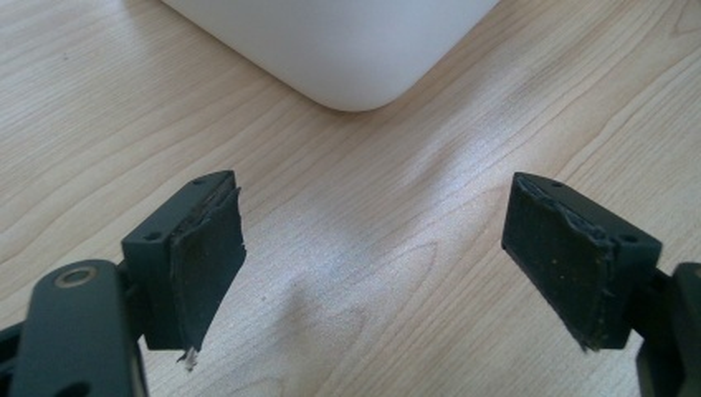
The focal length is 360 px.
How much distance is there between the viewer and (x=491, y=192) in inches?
6.01

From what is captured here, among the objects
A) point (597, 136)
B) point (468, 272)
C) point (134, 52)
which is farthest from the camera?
point (134, 52)

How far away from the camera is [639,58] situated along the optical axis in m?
0.183

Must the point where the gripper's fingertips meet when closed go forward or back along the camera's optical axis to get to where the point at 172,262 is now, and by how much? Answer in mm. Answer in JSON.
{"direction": "back", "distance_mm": 38}

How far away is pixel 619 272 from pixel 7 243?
209 mm

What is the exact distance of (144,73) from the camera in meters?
0.186

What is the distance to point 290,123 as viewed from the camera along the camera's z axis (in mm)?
171

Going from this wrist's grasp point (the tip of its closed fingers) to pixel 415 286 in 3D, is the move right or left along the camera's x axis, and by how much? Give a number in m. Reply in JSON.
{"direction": "right", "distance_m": 0.020}

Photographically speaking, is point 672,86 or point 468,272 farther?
point 672,86

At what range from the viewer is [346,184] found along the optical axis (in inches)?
6.14

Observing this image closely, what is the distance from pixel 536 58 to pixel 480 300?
0.131 m

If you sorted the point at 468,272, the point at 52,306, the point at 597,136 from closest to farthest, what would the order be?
the point at 52,306 → the point at 468,272 → the point at 597,136

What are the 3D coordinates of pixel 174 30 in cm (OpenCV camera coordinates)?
(-9.9, -9.4, 19.9)

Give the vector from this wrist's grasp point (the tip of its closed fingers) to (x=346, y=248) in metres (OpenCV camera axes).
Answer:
(-0.006, 0.025, 0.036)

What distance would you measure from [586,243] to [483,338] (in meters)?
0.069

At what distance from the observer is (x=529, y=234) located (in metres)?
0.093

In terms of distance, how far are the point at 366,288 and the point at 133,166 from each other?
0.389 ft

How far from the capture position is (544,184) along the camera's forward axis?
92mm

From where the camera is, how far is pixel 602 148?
0.161m

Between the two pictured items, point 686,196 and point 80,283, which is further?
point 686,196

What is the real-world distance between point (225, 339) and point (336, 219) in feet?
0.202

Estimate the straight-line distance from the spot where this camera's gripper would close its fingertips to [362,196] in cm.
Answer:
4.6

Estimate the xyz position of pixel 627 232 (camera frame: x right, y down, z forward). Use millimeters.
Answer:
(55, 7, 71)

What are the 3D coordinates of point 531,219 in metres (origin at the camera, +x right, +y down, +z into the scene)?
(0.046, 0.005, 0.091)

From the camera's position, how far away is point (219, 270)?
0.092 meters

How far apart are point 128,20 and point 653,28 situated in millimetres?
291

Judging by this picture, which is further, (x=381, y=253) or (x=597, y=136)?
(x=597, y=136)
